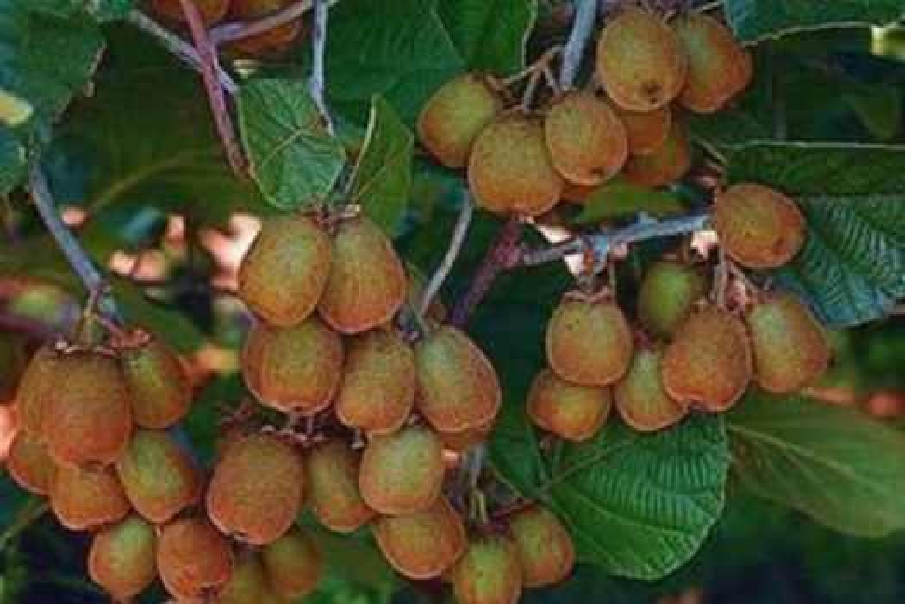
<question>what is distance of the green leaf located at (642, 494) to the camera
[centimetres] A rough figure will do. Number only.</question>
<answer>242</answer>
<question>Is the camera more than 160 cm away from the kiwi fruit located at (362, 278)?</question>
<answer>yes</answer>
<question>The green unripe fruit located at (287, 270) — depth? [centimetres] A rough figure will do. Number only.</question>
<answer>209</answer>
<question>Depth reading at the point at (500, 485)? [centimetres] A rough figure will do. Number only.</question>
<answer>244</answer>
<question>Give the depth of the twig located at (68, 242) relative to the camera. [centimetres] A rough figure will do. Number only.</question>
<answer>222</answer>
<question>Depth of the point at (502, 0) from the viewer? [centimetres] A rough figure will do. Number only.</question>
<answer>233</answer>
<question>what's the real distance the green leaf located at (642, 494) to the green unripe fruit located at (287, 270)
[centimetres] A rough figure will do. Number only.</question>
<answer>41</answer>
